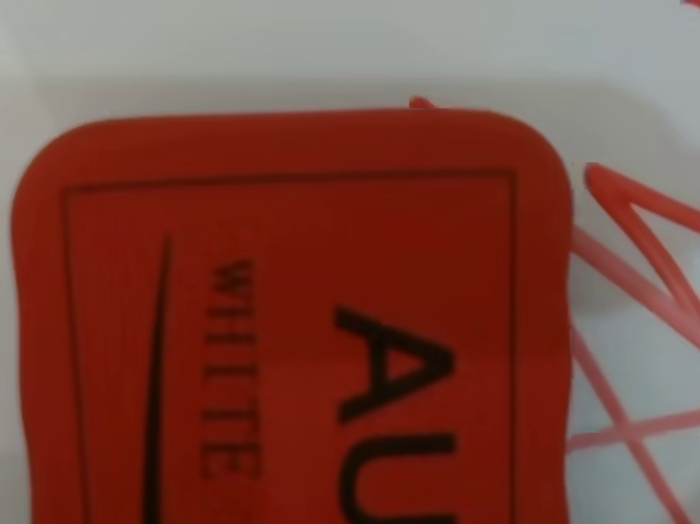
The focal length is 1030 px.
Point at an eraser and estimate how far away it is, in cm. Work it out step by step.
Location: (291, 440)
Opposite edges: (29, 460), (563, 460)
Size in pixels = 563 − 29 = 534 px
True size ≈ 5.1 cm
Distance from the camera = focal length × true size / size in pixels = 1030 × 5.1 / 534 = 9.8 cm
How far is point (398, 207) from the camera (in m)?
0.095
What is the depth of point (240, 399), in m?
0.094
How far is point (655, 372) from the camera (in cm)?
13.4
